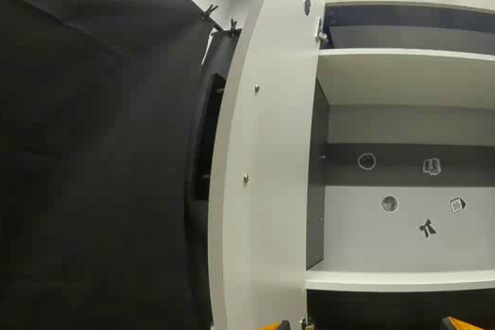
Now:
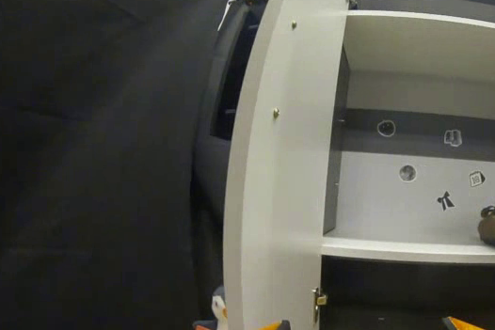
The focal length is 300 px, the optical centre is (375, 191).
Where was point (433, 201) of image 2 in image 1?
[415, 230]
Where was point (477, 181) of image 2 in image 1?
[458, 207]
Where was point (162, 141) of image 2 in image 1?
[154, 178]
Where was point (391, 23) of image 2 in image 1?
[361, 61]
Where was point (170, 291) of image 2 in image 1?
[171, 322]
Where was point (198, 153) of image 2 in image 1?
[188, 191]
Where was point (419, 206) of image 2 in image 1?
[401, 235]
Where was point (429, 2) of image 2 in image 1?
[400, 32]
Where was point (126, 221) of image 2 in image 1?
[125, 256]
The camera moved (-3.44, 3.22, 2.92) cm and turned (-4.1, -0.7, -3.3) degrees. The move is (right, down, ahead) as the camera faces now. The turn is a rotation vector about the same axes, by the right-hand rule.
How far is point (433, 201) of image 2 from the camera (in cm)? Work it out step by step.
Match in image 1: (415, 230)
Lens distortion: small
Without the rotation = (415, 230) rotated by (4.1, 0.7, 3.3) degrees = (417, 211)
Parallax in x = 417 - 433 = -16 px
Pixels from centre = 417 - 375 = 42 px
Depth = (focal length * move right - pixels from centre * move ahead) / parallax = (300 * (-3.44) - 42 * 2.92) / (-16) = (-1032 - 122.64) / (-16) = -1154.64 / (-16) = 72.2 cm
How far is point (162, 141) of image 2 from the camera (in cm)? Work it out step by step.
Match in image 1: (154, 178)
Lens distortion: too large to triangulate
Estimated depth: about 73.1 cm
